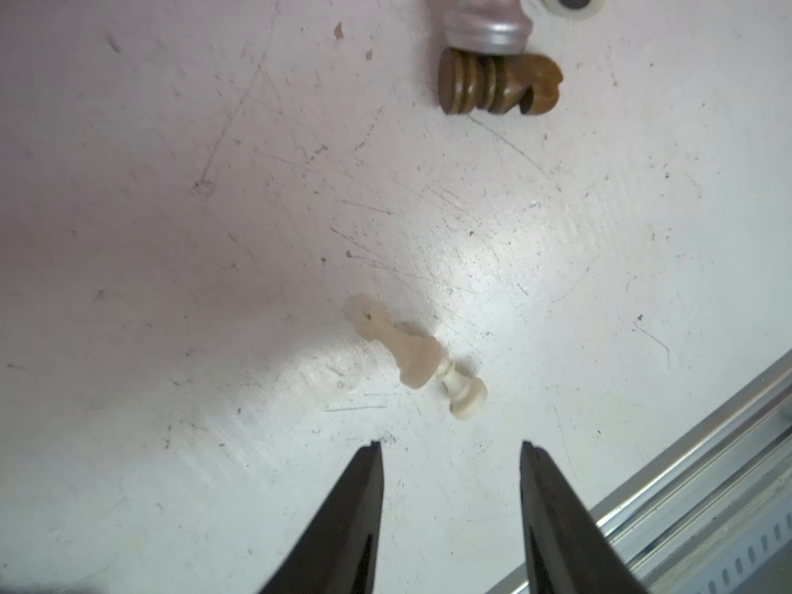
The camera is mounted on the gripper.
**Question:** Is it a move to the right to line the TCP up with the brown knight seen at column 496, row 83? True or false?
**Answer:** True

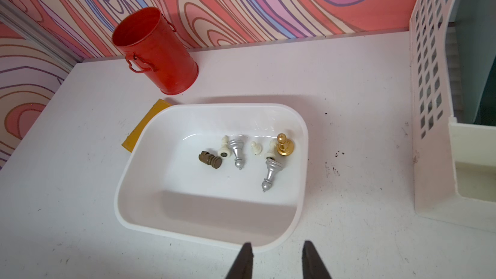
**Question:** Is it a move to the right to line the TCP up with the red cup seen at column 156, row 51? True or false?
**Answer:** False

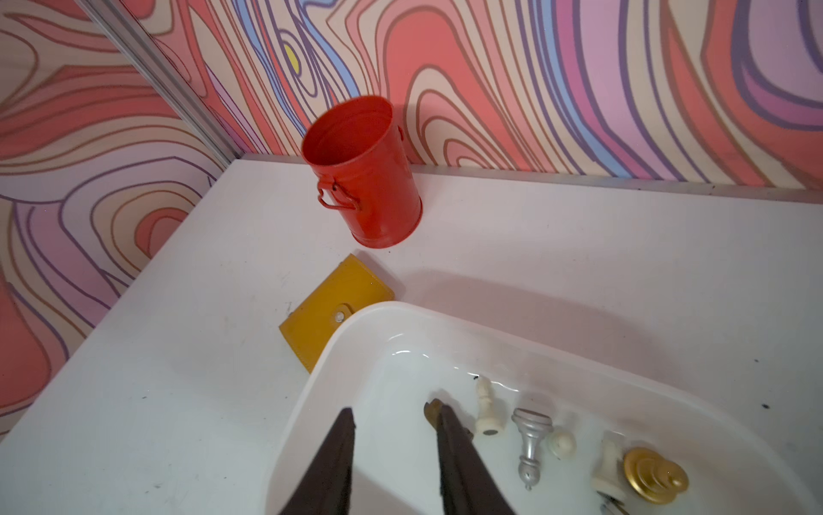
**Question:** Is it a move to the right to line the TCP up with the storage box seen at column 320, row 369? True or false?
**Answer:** False

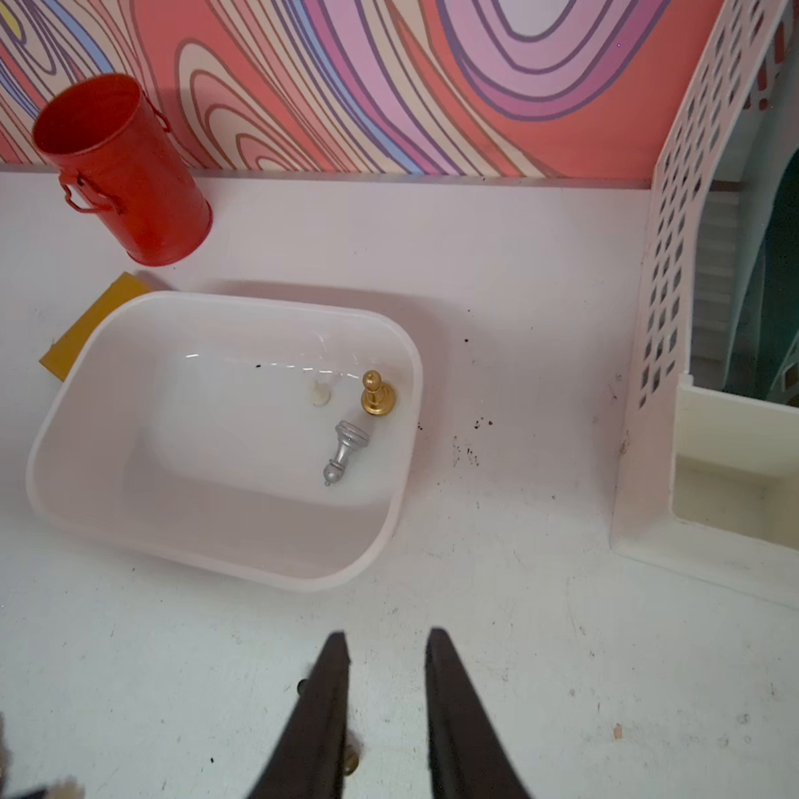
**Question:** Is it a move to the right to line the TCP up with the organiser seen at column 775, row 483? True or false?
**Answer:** True

